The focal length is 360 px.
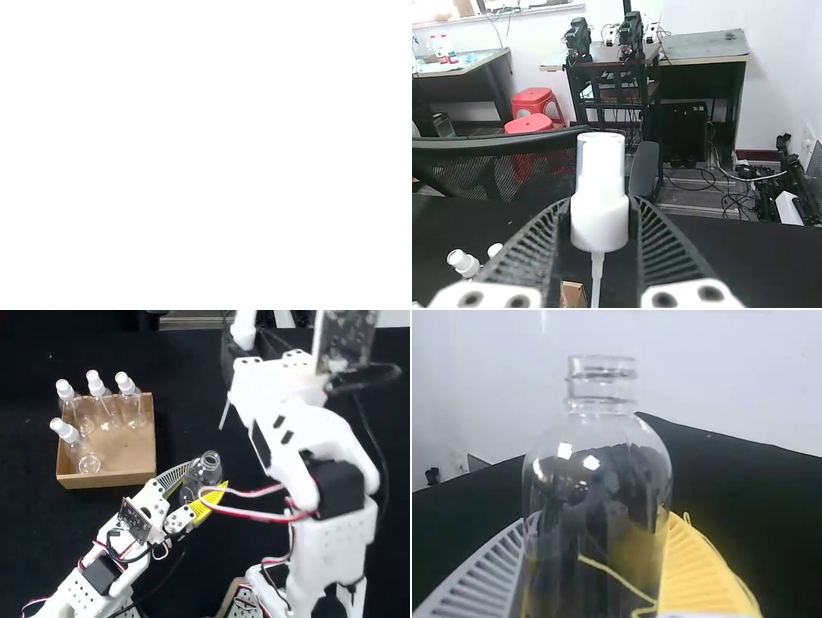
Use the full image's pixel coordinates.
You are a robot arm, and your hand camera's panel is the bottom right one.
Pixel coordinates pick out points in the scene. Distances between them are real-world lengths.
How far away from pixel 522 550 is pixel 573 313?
823mm

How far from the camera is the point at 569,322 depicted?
2.778 ft

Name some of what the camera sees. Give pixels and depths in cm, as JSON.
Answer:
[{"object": "open bottle", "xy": [596, 508], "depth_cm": 9.3}]

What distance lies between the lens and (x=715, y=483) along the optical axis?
1.652ft

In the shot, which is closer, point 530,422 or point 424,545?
point 424,545

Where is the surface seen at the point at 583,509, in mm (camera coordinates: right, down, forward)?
(-9, 12, 93)

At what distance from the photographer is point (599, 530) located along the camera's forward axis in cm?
9.4

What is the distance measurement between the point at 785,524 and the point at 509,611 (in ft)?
1.28

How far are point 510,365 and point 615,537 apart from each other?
3.449ft

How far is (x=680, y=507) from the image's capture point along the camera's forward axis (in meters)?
0.45

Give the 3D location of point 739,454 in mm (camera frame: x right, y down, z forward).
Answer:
(194, -15, 589)

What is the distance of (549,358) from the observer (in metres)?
0.93

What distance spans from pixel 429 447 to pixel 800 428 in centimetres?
142.8

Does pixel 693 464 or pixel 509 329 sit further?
pixel 509 329

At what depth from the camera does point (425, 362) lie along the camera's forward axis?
1379 mm

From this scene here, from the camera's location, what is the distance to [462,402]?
1.29 m

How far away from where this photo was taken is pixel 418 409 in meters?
1.45

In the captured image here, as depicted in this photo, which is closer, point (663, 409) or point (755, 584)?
point (755, 584)
